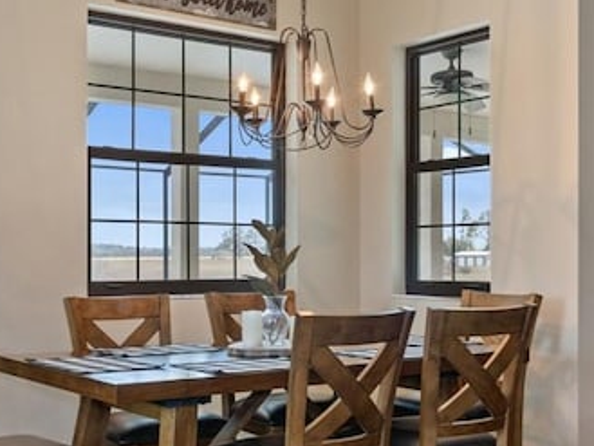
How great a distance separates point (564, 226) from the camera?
13.3 feet

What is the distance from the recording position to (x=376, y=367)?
8.92 ft

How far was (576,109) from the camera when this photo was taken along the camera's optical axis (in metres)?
4.03

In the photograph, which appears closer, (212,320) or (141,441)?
(141,441)

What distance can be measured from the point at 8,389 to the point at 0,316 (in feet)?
1.03

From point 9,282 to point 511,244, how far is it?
2.27 metres

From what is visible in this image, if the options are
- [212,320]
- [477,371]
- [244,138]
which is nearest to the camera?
[477,371]

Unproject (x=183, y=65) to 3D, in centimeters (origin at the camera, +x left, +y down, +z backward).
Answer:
(57, -79, -467)

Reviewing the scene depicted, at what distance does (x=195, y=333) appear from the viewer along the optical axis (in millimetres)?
4512

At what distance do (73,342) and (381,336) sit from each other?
1428 mm

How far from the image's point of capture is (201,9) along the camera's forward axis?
460 cm

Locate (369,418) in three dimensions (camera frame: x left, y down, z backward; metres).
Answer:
(-0.21, 0.57, -2.69)

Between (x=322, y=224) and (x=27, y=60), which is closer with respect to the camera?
(x=27, y=60)

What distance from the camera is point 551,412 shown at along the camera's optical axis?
13.4 ft

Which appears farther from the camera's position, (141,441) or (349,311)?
(349,311)

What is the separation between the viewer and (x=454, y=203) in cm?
485

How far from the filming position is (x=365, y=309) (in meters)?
5.13

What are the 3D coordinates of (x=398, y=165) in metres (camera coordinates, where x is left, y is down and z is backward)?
(-0.55, -0.31, -5.02)

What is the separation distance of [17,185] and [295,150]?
5.09 feet

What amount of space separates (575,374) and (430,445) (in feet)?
4.67

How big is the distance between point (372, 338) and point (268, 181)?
2.47 metres

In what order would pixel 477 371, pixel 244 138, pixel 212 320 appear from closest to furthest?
pixel 477 371 → pixel 212 320 → pixel 244 138

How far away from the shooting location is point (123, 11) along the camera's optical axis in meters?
4.35
